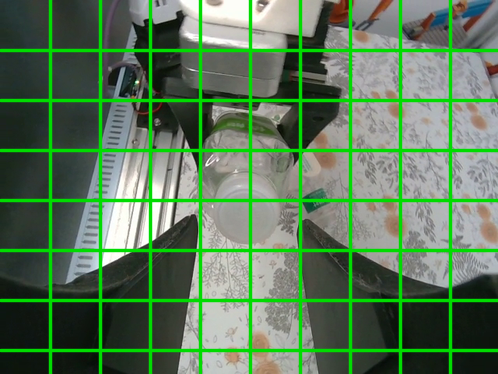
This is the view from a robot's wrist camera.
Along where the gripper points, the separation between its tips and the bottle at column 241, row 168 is 2.7cm.
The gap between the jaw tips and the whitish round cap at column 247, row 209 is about 0.9cm.
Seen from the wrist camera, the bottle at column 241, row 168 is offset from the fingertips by 0.3cm left.
